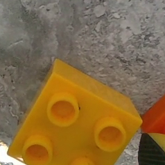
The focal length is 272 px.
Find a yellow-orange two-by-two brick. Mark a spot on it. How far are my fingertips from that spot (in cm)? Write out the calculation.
Where the fingertips would meet: pixel (62, 148), depth ≈ 9.3 cm
Yellow-orange two-by-two brick: pixel (74, 134), depth ≈ 8.3 cm
Ahead = object depth - fingertip depth = 8.3 - 9.3 = -1.0 cm
Right of the fingertips ≈ 0.3 cm
Down from the fingertips ≈ -0.8 cm
Distance = √(ahead² + right² + down²) = √((-1.0)² + 0.3² + (-0.8)²) = 1.3 cm
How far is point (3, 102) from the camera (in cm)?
10.3
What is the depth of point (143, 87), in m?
0.100
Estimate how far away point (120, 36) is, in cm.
9.7
